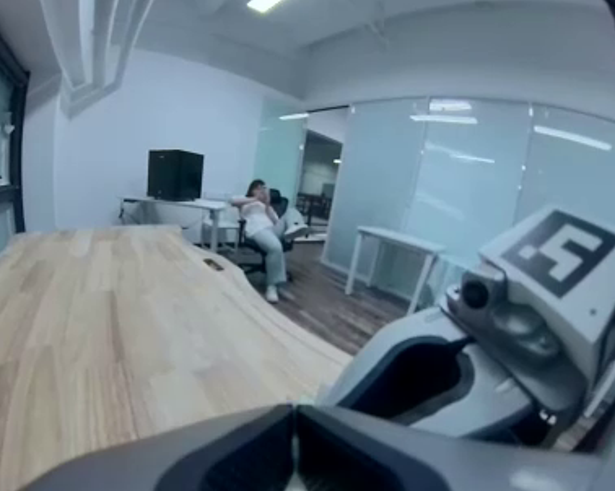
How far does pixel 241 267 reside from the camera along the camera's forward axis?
9.358ft

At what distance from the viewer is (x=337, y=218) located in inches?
146.41

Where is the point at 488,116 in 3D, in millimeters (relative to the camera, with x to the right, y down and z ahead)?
(1936, -1448, 2246)

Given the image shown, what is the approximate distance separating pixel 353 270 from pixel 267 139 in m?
2.519

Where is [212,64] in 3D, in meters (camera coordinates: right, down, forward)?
(-1.226, -2.516, 2.900)

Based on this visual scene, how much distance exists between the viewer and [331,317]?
2.182 meters

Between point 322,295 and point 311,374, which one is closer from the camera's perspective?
point 311,374

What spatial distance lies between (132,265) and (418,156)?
122.24 inches

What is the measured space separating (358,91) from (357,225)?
194.7cm

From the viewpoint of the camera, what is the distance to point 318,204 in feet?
14.711

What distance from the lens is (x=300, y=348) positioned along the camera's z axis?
37.7cm

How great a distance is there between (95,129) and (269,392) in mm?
3386

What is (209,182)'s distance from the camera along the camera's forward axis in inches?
130.47

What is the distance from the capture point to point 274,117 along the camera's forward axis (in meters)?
3.788

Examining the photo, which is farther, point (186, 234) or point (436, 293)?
point (186, 234)

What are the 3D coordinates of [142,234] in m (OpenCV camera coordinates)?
(-0.702, -0.065, 0.928)

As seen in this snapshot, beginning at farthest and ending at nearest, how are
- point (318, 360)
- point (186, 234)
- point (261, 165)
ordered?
point (261, 165) → point (186, 234) → point (318, 360)

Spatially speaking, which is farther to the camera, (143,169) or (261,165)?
(261,165)

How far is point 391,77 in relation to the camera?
2978mm

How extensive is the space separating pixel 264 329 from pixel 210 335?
9.8 centimetres

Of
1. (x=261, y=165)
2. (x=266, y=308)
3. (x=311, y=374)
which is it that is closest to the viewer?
(x=311, y=374)

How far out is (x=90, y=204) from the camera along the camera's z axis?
7.526 feet

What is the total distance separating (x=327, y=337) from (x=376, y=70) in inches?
138.27
